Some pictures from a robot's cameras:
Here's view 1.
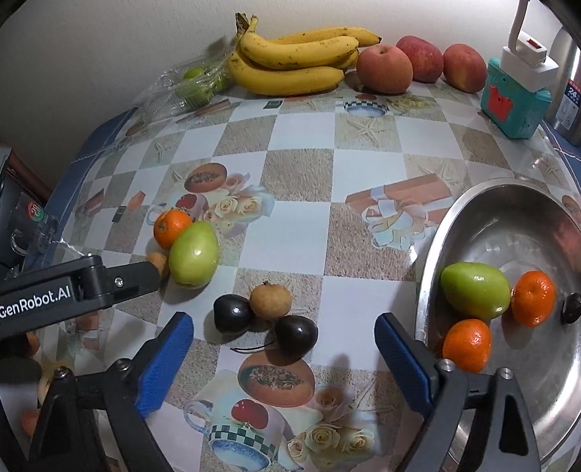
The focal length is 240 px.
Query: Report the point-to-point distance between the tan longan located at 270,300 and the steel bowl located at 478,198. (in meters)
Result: 0.167 meters
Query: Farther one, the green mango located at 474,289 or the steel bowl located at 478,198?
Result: The steel bowl
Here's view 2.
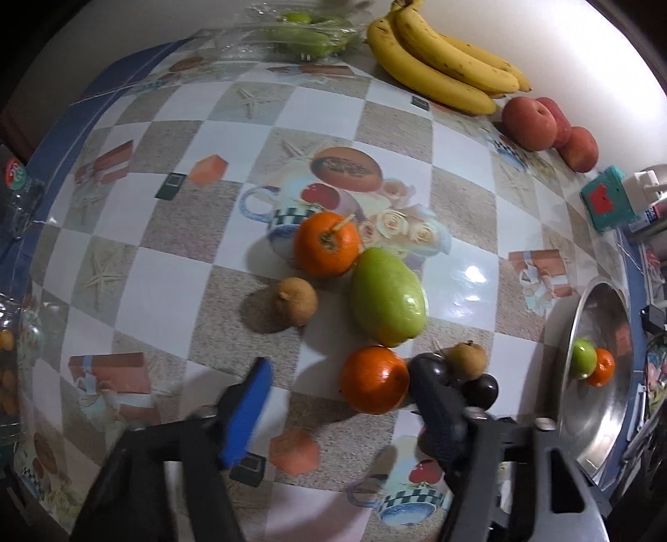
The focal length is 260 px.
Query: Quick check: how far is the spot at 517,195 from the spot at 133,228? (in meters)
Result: 0.342 meters
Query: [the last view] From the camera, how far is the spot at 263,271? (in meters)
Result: 0.152 meters
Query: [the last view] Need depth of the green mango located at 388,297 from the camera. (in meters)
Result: 0.123 meters
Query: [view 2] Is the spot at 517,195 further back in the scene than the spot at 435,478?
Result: Yes
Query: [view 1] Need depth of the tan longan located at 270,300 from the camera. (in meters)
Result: 0.145 meters
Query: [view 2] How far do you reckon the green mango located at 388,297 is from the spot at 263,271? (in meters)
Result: 0.077 meters
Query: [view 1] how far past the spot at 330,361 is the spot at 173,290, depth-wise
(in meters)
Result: 0.048 meters
